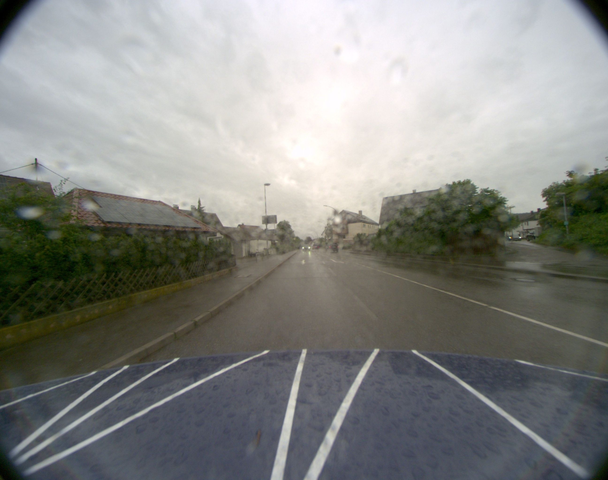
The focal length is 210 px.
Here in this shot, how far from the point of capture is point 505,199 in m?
13.5

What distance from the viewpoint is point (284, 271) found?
12.8m

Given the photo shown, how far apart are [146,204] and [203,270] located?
34.0 ft

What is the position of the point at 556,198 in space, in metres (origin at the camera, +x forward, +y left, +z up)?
(18.60, -21.93, 3.79)

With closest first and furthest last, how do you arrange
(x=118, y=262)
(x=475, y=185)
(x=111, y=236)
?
1. (x=118, y=262)
2. (x=111, y=236)
3. (x=475, y=185)

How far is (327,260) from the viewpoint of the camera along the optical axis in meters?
19.3

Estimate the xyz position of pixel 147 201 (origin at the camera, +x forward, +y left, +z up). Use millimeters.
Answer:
(15396, 11397, 2909)

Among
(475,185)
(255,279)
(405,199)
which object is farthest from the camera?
(405,199)

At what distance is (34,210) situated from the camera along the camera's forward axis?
5878 mm

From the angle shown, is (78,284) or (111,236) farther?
(111,236)

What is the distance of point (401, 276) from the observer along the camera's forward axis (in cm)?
976

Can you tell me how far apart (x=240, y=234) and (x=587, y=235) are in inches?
1322

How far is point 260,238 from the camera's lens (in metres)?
34.7

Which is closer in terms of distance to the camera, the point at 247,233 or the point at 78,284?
the point at 78,284

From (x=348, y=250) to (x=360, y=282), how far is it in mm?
29853

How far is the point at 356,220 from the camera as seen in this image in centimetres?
6193

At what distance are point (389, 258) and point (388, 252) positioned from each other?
4.66 meters

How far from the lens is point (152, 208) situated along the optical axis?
14260 mm

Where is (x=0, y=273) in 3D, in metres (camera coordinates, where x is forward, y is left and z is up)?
(3.46, 4.94, -0.50)

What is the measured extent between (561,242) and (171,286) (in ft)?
83.8

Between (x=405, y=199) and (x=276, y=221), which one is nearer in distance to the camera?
(x=276, y=221)

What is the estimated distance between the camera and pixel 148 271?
20.0 feet

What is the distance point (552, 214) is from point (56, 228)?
3322cm
